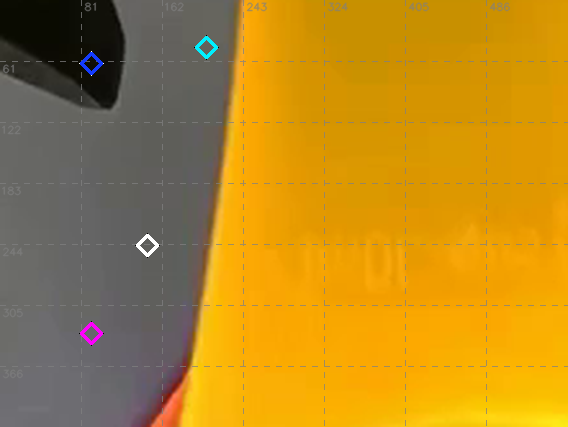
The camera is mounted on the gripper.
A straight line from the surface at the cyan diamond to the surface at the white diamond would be 3.4 cm long.
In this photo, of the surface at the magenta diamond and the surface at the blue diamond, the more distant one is the surface at the magenta diamond.
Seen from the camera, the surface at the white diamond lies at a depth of 14.6 cm.
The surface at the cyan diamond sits 14.4 cm from the camera.
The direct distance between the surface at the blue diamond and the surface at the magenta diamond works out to 5.5 cm.
